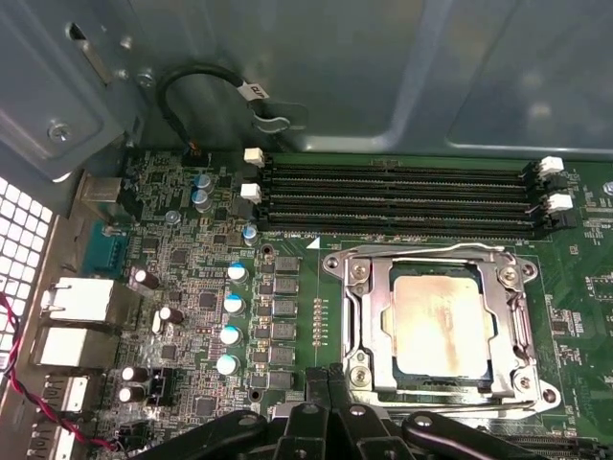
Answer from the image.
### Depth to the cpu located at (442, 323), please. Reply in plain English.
About 16.5 cm.

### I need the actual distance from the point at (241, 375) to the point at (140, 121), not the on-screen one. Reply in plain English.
Looks like 12.1 cm.

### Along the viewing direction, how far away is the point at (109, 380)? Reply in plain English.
16.4 cm from the camera.

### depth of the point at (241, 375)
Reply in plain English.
It's roughly 16.6 cm from the lens.

